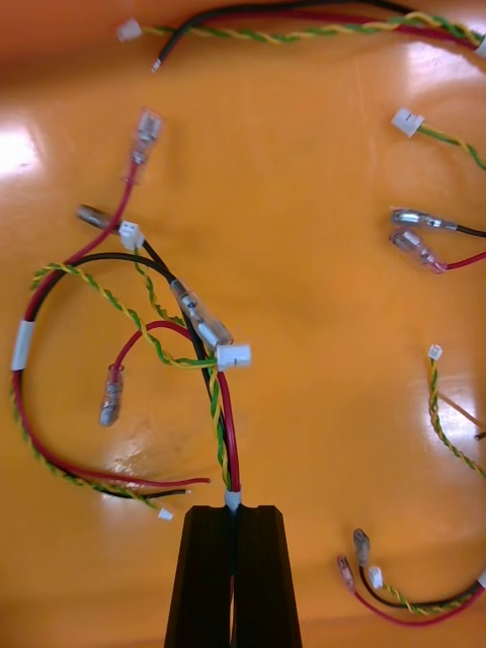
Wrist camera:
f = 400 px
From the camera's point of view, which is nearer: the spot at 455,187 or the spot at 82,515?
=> the spot at 455,187
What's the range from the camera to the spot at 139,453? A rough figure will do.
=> 169 millimeters
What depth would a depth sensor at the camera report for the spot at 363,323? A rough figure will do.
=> 150 millimeters
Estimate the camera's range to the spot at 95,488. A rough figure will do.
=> 172 millimeters
